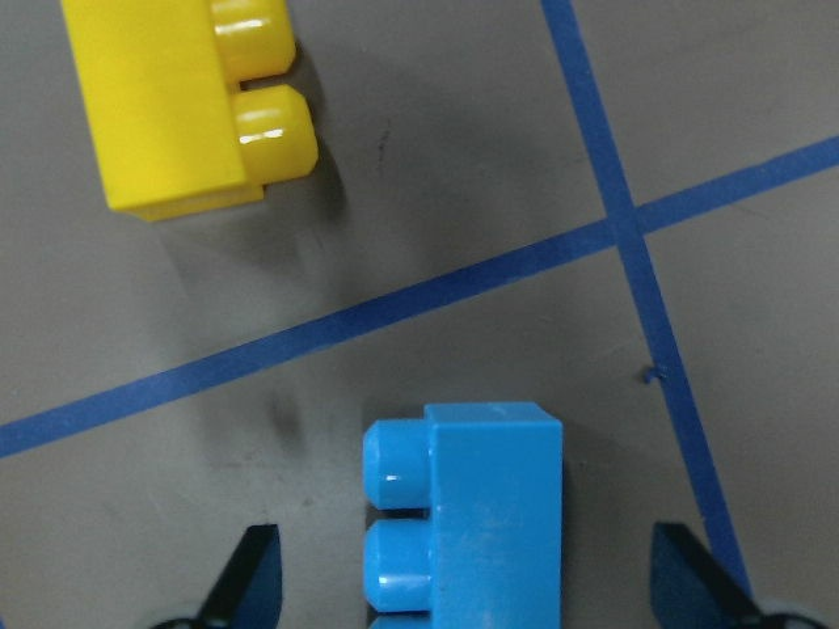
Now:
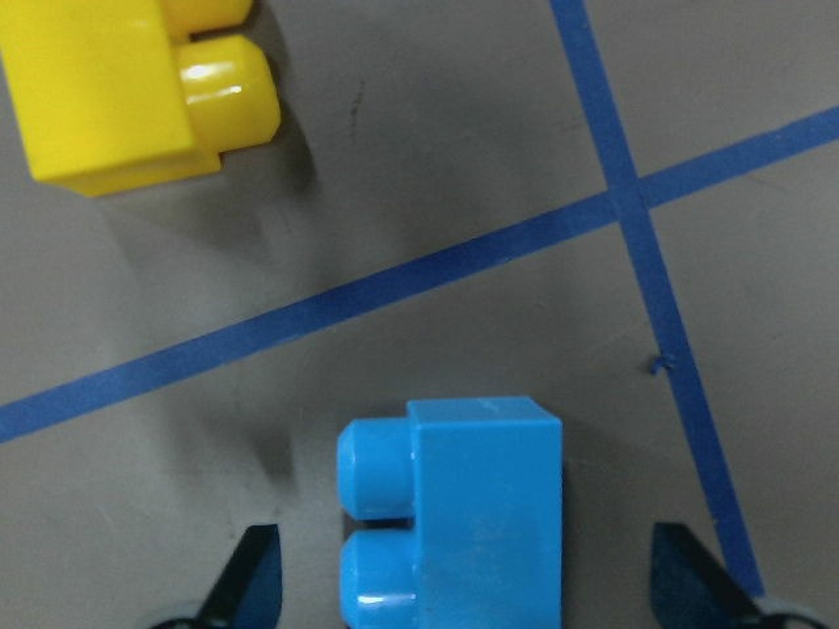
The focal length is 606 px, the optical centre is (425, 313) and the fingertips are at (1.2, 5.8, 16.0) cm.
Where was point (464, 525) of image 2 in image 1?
[474, 514]
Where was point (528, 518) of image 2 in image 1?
[532, 510]
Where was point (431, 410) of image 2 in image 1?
[446, 413]
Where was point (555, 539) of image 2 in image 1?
[555, 530]
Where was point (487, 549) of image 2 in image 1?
[494, 537]
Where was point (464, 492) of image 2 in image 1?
[475, 485]
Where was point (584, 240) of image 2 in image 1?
[585, 262]
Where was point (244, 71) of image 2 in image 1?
[288, 115]
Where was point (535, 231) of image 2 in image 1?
[541, 253]
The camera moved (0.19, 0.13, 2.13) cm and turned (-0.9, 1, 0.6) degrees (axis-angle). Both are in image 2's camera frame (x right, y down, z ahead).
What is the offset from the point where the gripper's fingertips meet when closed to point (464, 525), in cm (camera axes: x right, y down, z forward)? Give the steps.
Match in image 1: (474, 514)
Lens distortion: small
Corrected for the turn = (474, 514) rotated by (0.9, -1, -0.6) degrees = (465, 503)
Shift in y = 503 − 525 = -22 px
Pixels from centre = 503 − 313 = 190 px
Depth = (focal length × move down − pixels from centre × move ahead) ÷ shift = (606 × 0.13 − 190 × 2.13) ÷ (-22) = (78.78 − 404.7) ÷ (-22) = -325.92 ÷ (-22) = 14.8 cm
Right of the camera = (x − centre x) × depth ÷ focal length = (464 − 425) × 14.8 ÷ 606 = 1.0 cm
Down from the camera = (y − centre y) × depth ÷ focal length = (525 − 313) × 14.8 ÷ 606 = 5.2 cm
Offset = (right, down, depth) − fingertips = (1.0, 5.2, 14.8) − (1.2, 5.8, 16.0) = (-0.2, -0.6, -1.2) cm
Between the fingers? yes
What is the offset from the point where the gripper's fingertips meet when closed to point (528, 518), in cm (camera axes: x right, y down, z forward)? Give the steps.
Match in image 1: (532, 510)
Lens distortion: small
Corrected for the turn = (532, 510) rotated by (0.9, -1, -0.6) degrees = (523, 498)
Shift in y = 498 − 518 = -20 px
Pixels from centre = 498 − 313 = 185 px
Depth = (focal length × move down − pixels from centre × move ahead) ÷ shift = (606 × 0.13 − 185 × 2.13) ÷ (-20) = (78.78 − 394.05) ÷ (-20) = -315.27 ÷ (-20) = 15.8 cm
Right of the camera = (x − centre x) × depth ÷ focal length = (528 − 425) × 15.8 ÷ 606 = 2.7 cm
Down from the camera = (y − centre y) × depth ÷ focal length = (518 − 313) × 15.8 ÷ 606 = 5.3 cm
Offset = (right, down, depth) − fingertips = (2.7, 5.3, 15.8) − (1.2, 5.8, 16.0) = (1.5, -0.5, -0.2) cm
Between the fingers? yes
